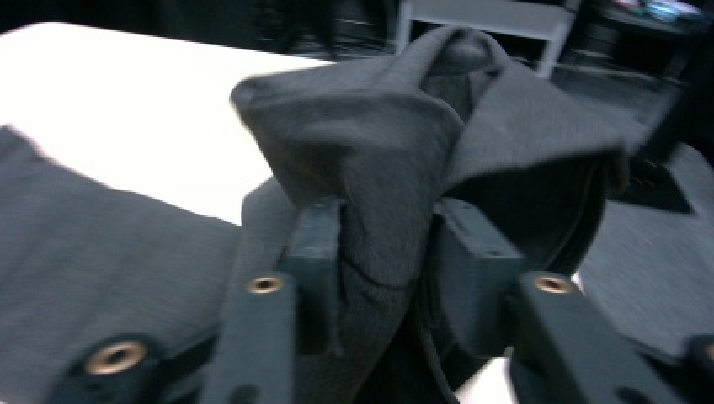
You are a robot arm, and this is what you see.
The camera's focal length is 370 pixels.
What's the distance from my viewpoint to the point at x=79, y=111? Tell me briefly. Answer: It's about 40.9 centimetres away.
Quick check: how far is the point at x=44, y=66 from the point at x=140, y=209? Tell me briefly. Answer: Best guess: 36.2 centimetres.
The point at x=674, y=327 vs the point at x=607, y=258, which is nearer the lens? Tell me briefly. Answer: The point at x=674, y=327.
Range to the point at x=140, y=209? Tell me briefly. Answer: Around 29.5 centimetres.
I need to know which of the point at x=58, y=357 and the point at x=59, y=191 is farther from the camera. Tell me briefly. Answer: The point at x=59, y=191.
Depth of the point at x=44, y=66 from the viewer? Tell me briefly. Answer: It's 48.7 centimetres away.
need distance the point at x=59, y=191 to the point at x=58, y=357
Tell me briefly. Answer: Roughly 15.8 centimetres.
